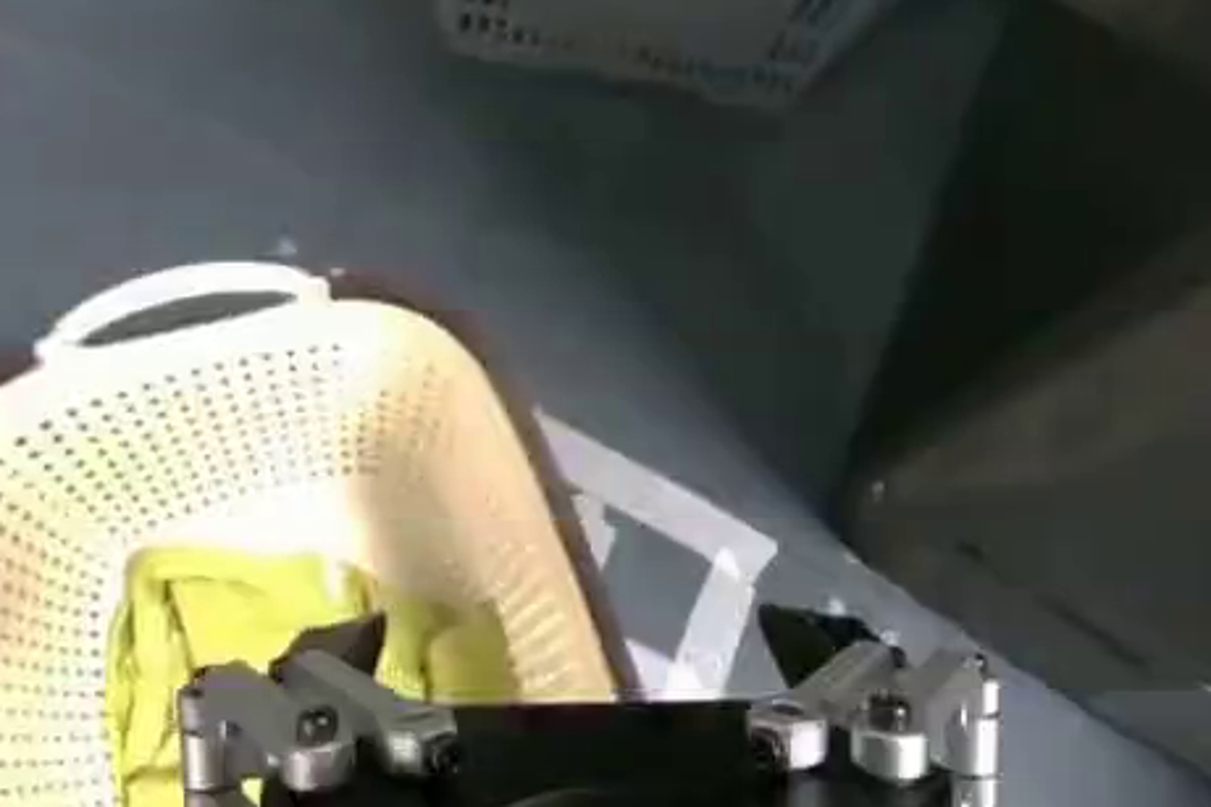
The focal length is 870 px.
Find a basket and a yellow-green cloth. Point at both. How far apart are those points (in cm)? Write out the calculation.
Basket: pixel (718, 14), depth: about 77.9 cm
Yellow-green cloth: pixel (216, 605), depth: about 56.8 cm
Difference across the image: about 61.4 cm
Depth difference = 77.9 - 56.8 = 21.1 cm
Straight-line distance = sqrt(difference across the image^2 + depth difference^2) = sqrt(61.4^2 + 21.1^2) = 64.9 cm
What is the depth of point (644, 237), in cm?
79.4
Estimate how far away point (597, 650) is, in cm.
40.7
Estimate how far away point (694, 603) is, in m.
0.659
